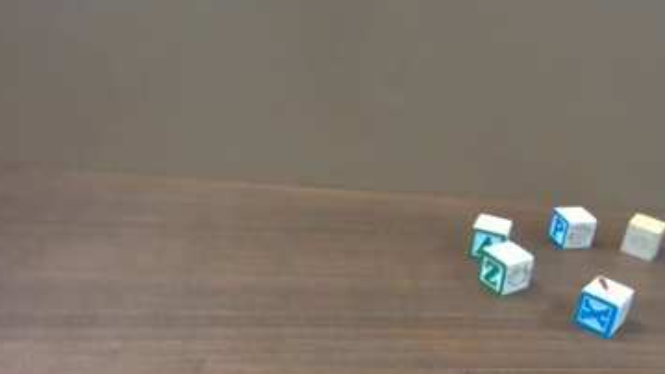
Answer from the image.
width across the blue-marked cube	1.4 in
lens-to-blue-marked cube distance	17.0 in
